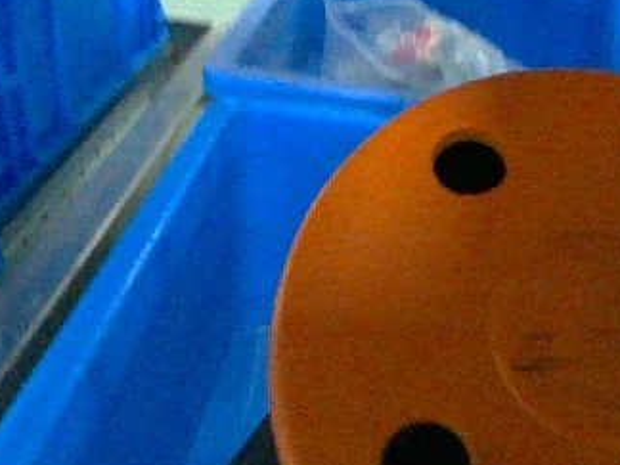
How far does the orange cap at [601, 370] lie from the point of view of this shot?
2.7 inches.

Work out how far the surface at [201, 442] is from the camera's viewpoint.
16.6 inches.

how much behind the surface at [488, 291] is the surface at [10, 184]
20.6 inches.

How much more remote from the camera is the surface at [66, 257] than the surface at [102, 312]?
10.2 inches.

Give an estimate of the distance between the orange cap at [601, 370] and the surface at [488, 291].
0.5 inches.

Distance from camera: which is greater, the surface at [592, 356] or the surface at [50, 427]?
The surface at [50, 427].

